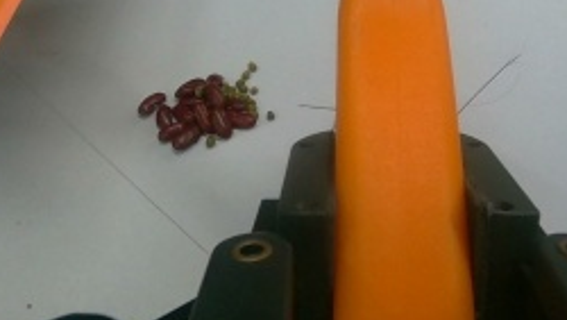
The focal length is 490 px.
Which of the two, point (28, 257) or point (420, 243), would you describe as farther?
point (28, 257)

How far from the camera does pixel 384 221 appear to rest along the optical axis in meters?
0.082

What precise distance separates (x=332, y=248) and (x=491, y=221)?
0.083 feet

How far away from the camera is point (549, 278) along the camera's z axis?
2.52 inches

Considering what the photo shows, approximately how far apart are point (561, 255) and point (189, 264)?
0.164m

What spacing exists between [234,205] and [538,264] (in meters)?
0.165

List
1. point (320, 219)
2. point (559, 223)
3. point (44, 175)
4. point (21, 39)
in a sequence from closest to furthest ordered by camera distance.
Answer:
point (320, 219), point (559, 223), point (44, 175), point (21, 39)

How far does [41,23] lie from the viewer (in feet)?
1.029

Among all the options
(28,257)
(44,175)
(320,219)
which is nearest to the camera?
(320,219)

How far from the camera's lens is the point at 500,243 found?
0.241ft

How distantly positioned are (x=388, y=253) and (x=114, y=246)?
0.541 feet

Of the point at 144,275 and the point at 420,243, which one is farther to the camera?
the point at 144,275

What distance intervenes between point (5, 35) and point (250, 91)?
16.0cm

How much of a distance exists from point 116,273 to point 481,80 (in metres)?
0.197

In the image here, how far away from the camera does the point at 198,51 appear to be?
28.5 cm

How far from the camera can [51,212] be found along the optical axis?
232mm

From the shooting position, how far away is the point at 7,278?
0.216 m

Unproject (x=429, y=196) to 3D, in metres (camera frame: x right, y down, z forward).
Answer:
(0.025, 0.006, 0.083)

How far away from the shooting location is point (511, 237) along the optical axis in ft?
0.240

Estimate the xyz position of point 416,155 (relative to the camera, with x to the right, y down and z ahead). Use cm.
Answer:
(2.4, -0.1, 8.7)

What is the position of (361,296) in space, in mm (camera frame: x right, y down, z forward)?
(13, 21, 77)

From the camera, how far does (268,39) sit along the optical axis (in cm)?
28.5
